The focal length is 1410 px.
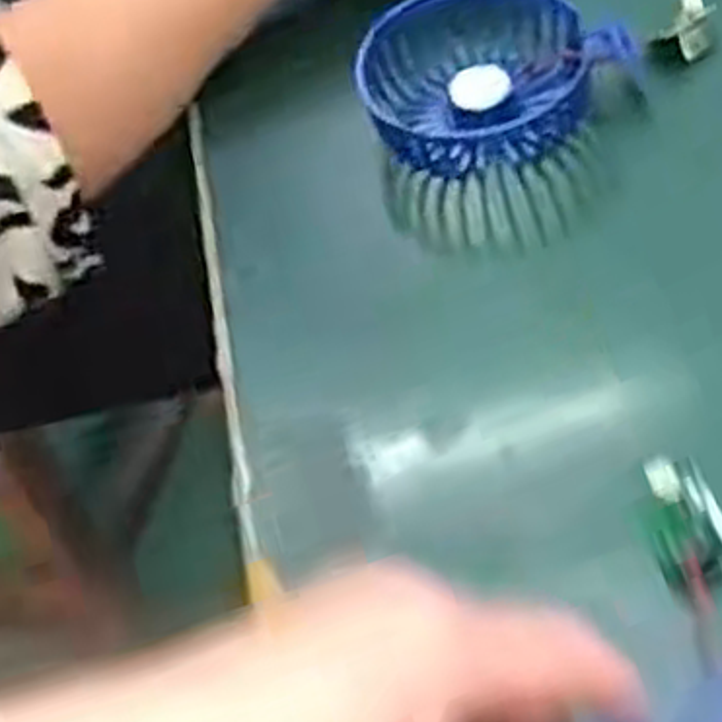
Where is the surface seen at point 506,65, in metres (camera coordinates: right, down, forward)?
(0.058, -0.119, 0.555)

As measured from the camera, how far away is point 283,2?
600 mm

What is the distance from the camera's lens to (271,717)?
329 millimetres

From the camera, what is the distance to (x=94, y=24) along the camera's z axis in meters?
0.580

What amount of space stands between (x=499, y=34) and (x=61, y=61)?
18.0 cm

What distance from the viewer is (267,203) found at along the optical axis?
1.830ft

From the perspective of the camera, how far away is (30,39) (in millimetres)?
567

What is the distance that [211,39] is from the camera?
0.605 meters

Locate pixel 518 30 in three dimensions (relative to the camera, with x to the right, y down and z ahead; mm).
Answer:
(63, -132, 549)

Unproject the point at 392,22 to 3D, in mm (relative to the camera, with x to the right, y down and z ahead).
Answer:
(12, -134, 549)

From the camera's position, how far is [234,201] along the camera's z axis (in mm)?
562

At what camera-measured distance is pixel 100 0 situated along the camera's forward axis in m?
0.575

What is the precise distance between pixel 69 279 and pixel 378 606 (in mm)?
295

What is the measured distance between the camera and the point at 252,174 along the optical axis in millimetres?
567
